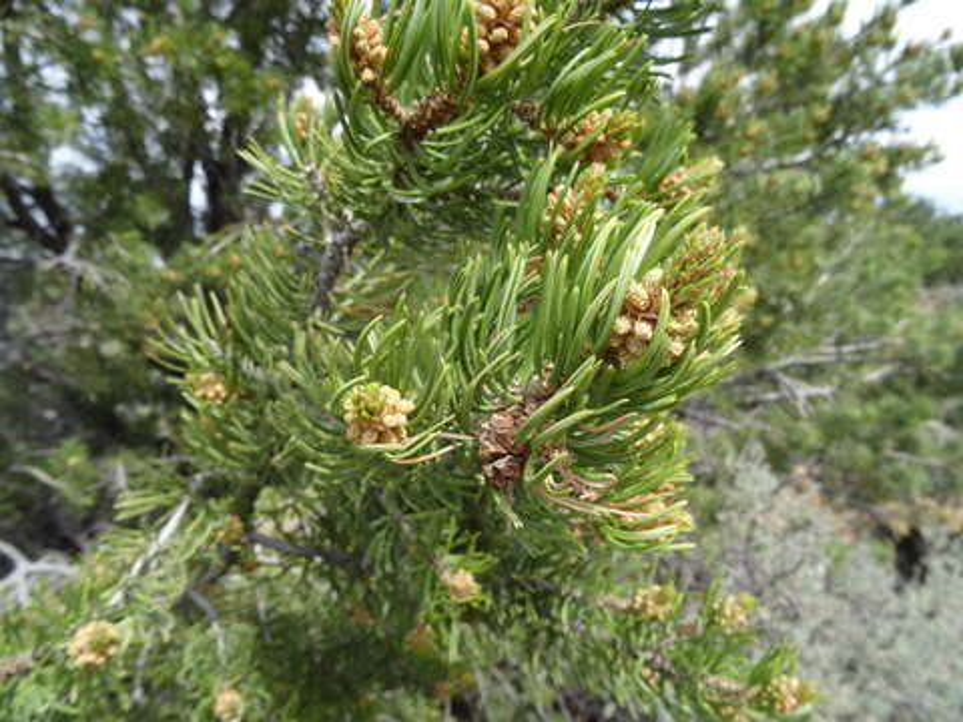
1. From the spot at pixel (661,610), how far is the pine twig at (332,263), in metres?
It's about 0.174 metres.
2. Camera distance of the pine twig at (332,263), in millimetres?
It's about 196 millimetres away.
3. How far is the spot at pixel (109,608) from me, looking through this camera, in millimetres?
The depth is 200 millimetres.
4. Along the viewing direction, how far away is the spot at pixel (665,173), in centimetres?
Roughly 16.0 centimetres from the viewpoint.
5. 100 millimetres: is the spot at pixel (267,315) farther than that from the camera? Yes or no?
yes
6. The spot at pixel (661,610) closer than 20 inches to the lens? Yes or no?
yes
